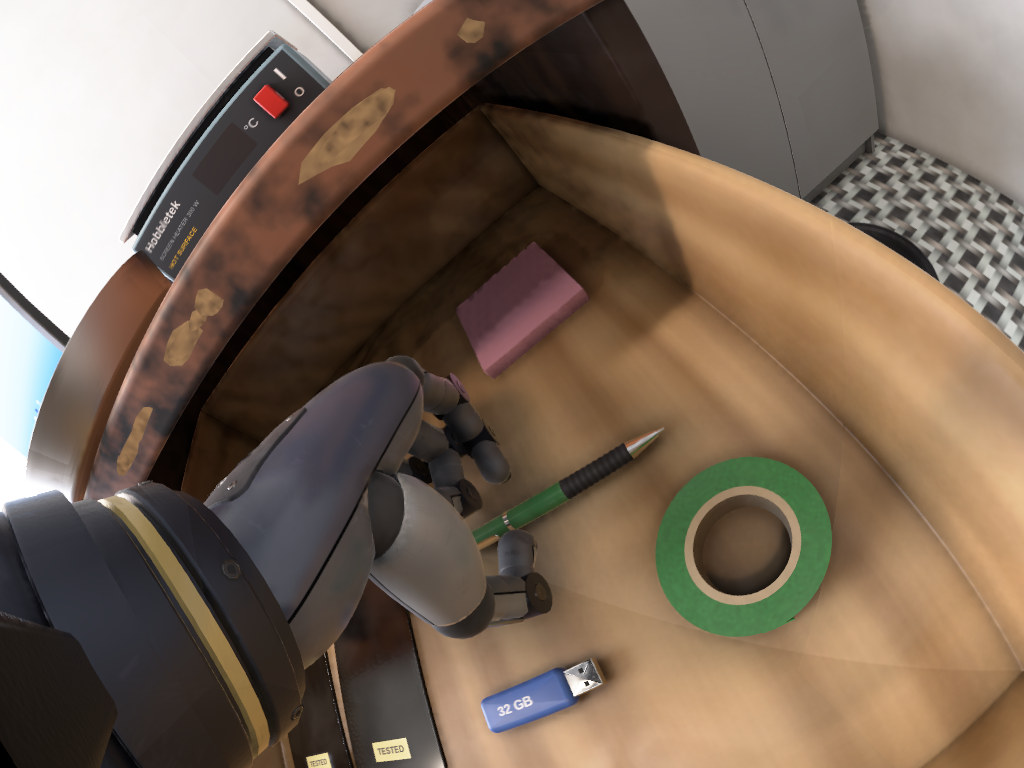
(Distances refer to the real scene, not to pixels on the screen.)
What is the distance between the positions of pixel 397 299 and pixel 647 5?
1.790ft

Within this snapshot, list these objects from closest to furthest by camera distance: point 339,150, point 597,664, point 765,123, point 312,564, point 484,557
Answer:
point 312,564 → point 339,150 → point 597,664 → point 484,557 → point 765,123

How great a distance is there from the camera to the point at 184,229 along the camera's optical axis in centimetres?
24.0

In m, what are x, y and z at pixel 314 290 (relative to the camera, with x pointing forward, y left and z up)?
(0.341, 0.175, 0.083)

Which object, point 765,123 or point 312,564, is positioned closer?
point 312,564

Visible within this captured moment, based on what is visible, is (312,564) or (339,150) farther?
(339,150)

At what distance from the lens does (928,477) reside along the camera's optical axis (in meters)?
0.082

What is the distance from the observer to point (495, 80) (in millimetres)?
258

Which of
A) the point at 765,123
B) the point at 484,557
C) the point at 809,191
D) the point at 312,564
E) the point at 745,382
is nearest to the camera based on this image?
the point at 312,564

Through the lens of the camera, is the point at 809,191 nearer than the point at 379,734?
No

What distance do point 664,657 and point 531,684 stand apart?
5.4 cm

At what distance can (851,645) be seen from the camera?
0.090 m

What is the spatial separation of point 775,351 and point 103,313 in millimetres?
287

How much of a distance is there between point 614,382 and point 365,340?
27.2 cm

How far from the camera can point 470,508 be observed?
161 millimetres

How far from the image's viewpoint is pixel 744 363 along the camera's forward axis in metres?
0.167

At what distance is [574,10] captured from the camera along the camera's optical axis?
0.287ft

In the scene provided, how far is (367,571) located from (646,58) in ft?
0.637

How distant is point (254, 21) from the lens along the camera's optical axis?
509 millimetres

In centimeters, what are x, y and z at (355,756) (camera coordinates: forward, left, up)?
(16.6, 9.1, -21.7)

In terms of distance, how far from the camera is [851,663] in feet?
0.284

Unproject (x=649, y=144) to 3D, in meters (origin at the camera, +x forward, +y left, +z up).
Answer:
(0.131, -0.050, 0.087)

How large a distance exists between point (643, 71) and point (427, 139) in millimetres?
761
